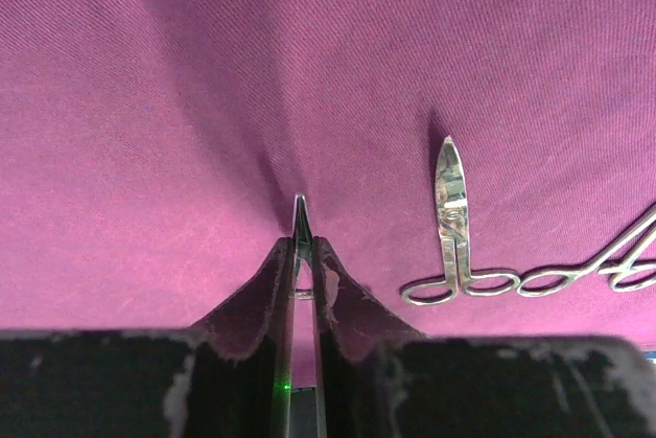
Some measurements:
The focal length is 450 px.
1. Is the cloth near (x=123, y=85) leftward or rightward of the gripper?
Left.
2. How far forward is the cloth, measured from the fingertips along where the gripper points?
0.005 metres.
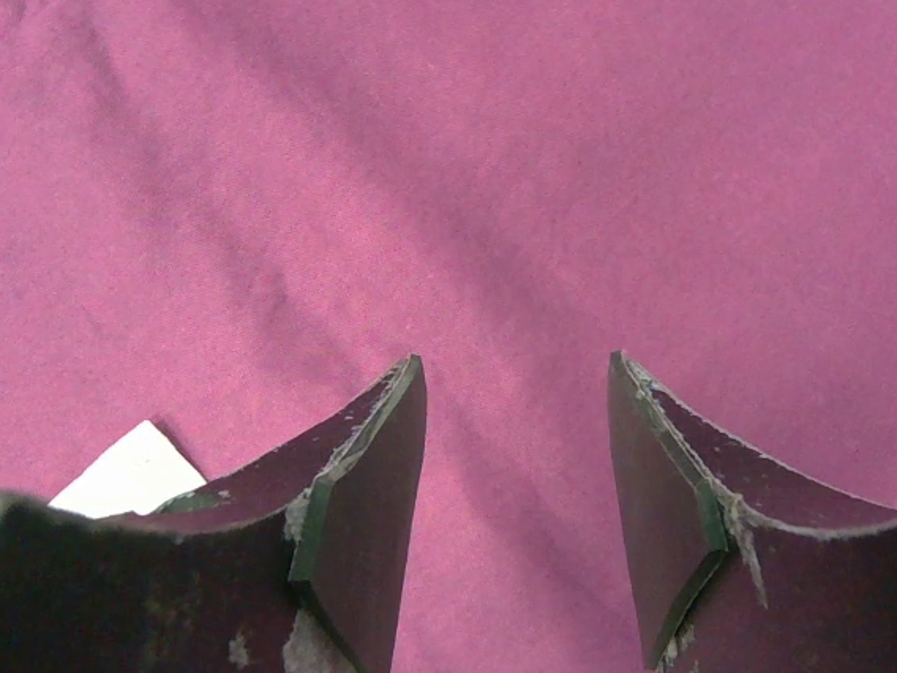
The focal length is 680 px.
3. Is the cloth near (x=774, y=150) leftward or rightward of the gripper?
Right.
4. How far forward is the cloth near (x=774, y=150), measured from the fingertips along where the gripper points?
0.099 metres.
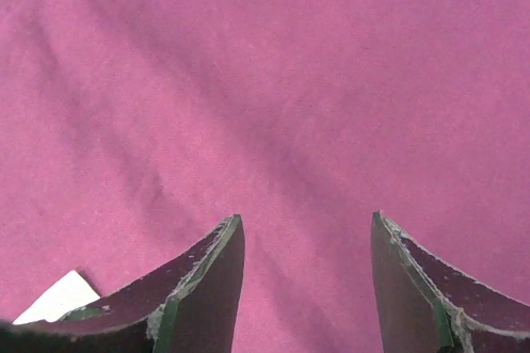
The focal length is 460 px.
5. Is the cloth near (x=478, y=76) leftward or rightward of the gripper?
Right.
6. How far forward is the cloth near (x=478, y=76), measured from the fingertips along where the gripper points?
0.116 metres.
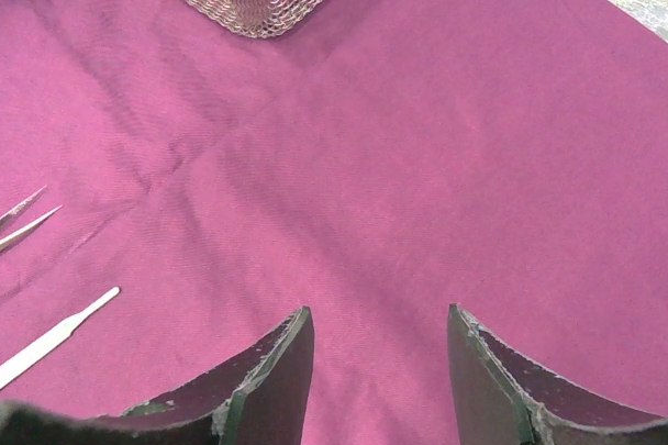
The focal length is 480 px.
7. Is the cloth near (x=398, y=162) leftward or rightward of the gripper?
Right.
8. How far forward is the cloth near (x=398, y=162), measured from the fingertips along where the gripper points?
0.153 metres.
